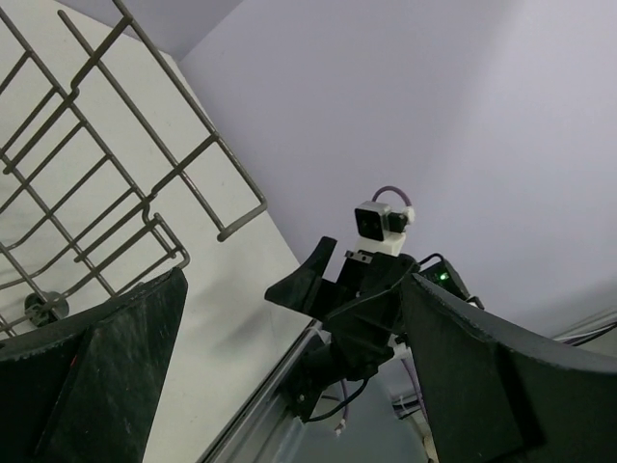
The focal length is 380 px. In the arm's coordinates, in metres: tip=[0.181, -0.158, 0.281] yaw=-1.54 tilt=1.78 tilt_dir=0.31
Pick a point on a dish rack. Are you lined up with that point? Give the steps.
Dish rack: at (43, 306)
Where the gripper would land if lowered straight down: left of the image
Offset right in the image ≈ -0.038 m, ignoring height (the point only appears right of the landing spot because of the viewpoint)
Offset up in the image ≈ 0.114 m
Image right, in the arm's axes = (cos(yaw), sin(yaw)) = (cos(-1.54), sin(-1.54)) = (0.031, -1.000)
Image up, in the arm's axes = (-sin(yaw), cos(yaw)) = (1.000, 0.031)
Move = offset right × image right + offset up × image up = -0.038 × (0.031, -1.000) + 0.114 × (1.000, 0.031) = (0.113, 0.042) m
Target = tip + move = (0.181, -0.158) + (0.113, 0.042) = (0.294, -0.116) m
Length of the move = √(0.113² + 0.042²) = 0.121 m
Lined up (within 0.02 m)? 0.121 ≥ 0.02, so no
